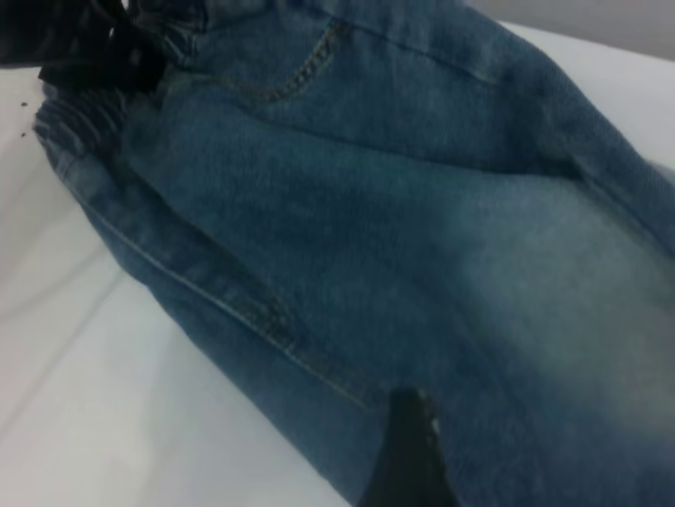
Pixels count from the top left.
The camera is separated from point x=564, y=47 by 13 in.
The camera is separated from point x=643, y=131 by 12 in.
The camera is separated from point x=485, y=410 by 10 in.
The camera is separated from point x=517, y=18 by 15 in.
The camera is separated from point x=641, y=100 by 12 in.
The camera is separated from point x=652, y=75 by 13 in.
